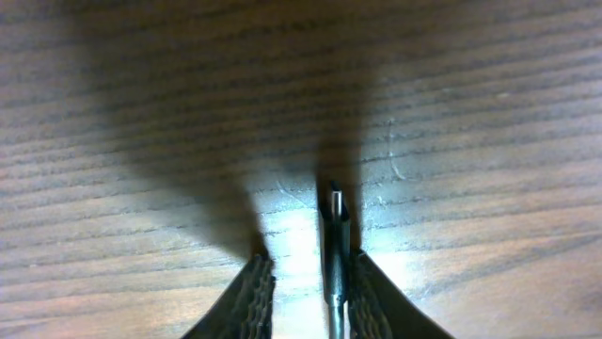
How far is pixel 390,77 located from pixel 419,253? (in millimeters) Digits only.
60
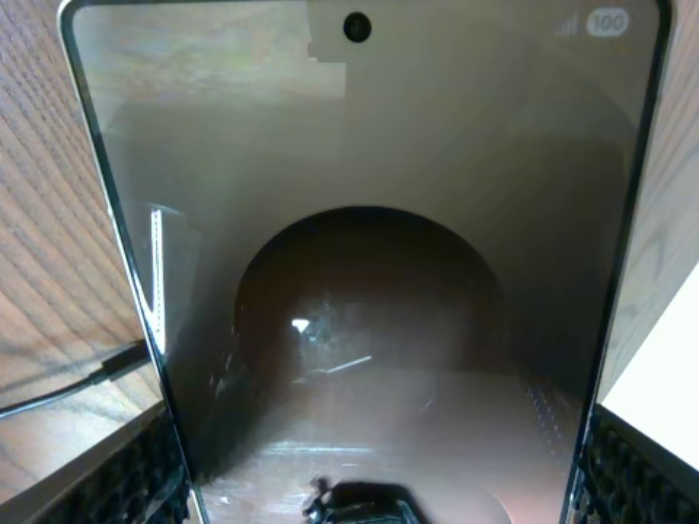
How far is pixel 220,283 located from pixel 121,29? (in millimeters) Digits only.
40
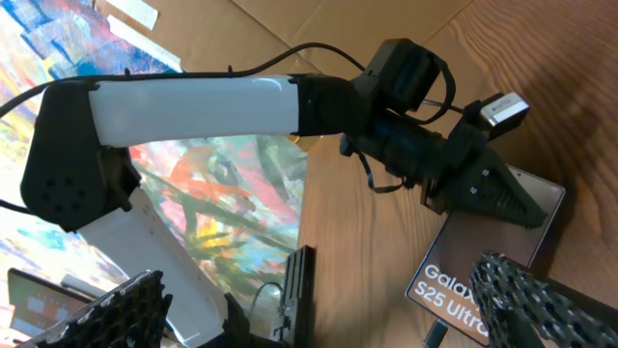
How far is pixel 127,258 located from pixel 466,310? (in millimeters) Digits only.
317
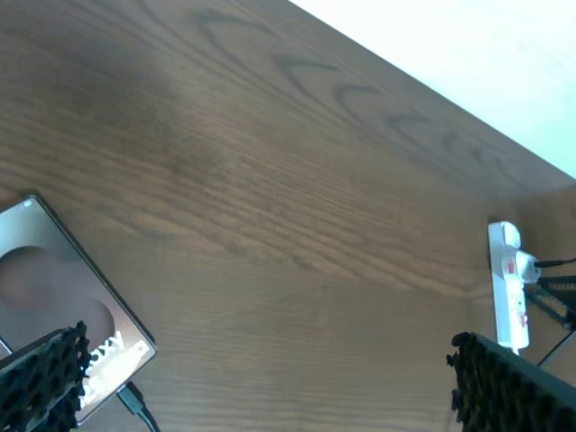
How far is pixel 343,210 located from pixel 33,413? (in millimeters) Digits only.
443
